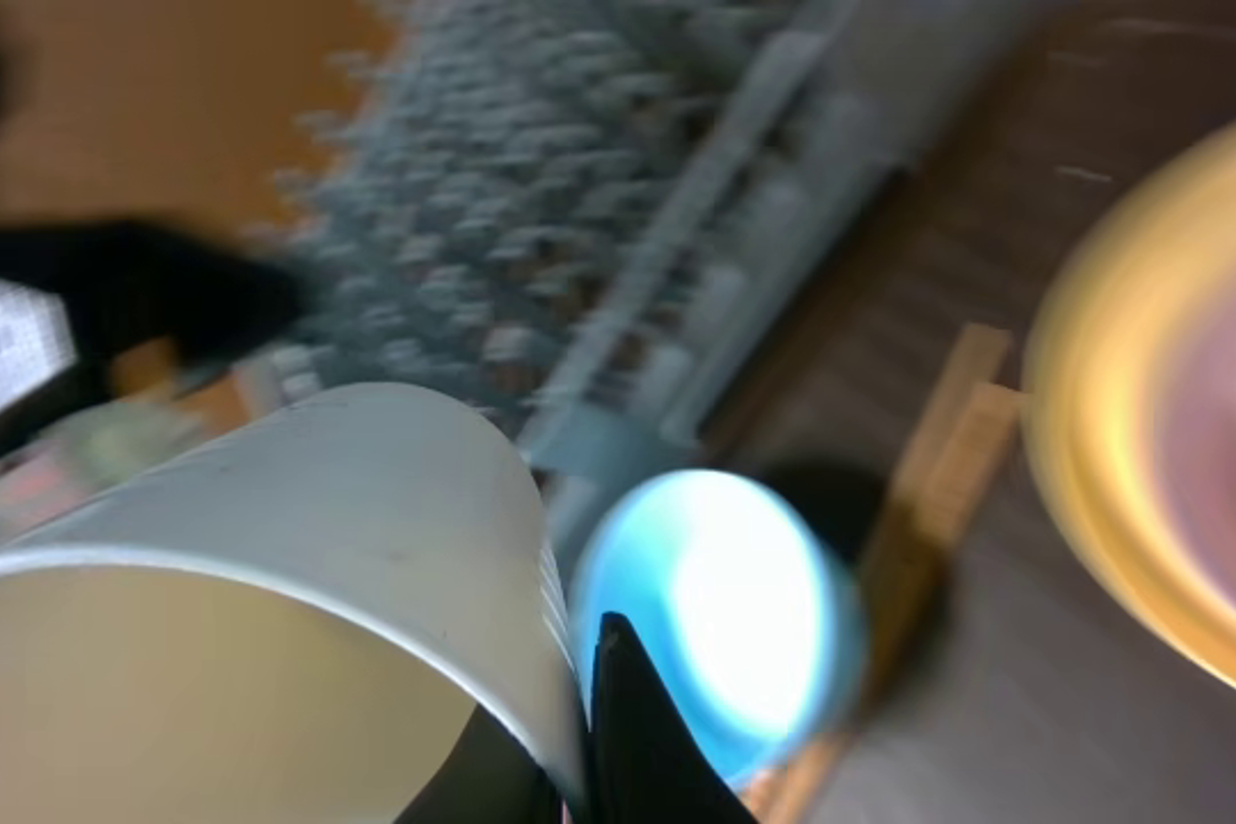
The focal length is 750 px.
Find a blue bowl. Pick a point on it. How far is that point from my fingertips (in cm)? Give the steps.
Where the fingertips would meet: pixel (559, 681), depth ≈ 9.5 cm
Blue bowl: pixel (708, 561), depth ≈ 33.7 cm
Ahead = object depth - fingertip depth = 33.7 - 9.5 = 24.2 cm
Right of the fingertips ≈ 6.7 cm
Down from the fingertips ≈ 3.5 cm
Distance = √(ahead² + right² + down²) = √(24.2² + 6.7² + 3.5²) = 25.4 cm
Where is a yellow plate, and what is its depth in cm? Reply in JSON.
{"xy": [1191, 239], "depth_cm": 23.3}
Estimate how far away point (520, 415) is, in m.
0.441
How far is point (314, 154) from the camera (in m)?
0.729
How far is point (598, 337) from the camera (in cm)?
29.0
